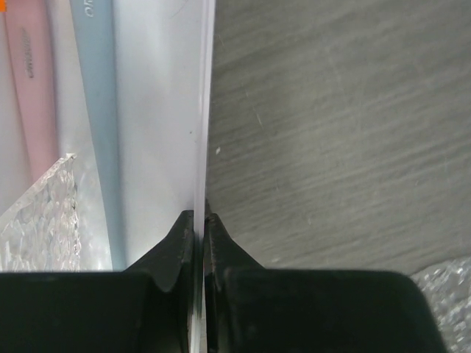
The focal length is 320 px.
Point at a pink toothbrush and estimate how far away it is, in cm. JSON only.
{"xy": [40, 137], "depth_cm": 14.6}
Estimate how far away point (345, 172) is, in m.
0.15
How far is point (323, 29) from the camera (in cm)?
12.9
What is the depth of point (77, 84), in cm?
13.7
